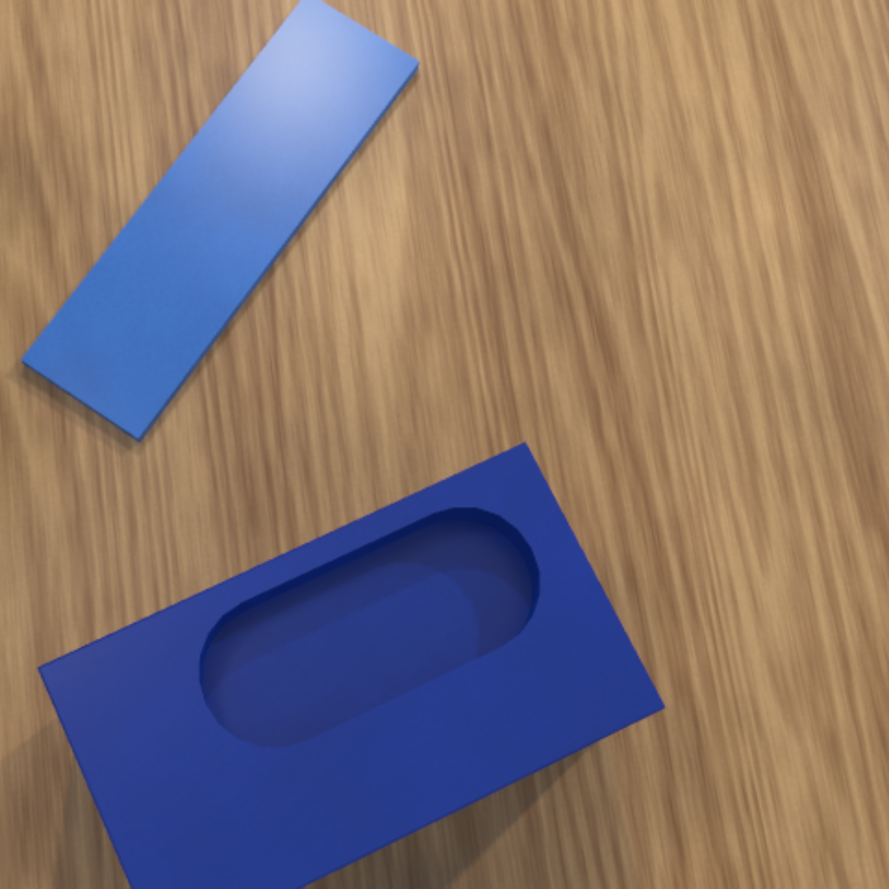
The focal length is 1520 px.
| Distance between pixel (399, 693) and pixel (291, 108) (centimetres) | 15.5 cm |
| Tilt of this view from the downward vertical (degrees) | 16° |
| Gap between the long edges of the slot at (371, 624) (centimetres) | 2.8 cm |
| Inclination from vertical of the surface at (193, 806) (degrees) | 90° |
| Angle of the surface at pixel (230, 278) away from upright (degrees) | 90° |
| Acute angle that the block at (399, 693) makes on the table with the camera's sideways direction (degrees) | 27° |
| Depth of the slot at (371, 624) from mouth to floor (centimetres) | 1.1 cm |
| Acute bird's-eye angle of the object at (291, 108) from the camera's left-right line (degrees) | 57° |
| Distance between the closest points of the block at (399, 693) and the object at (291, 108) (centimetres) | 4.9 cm |
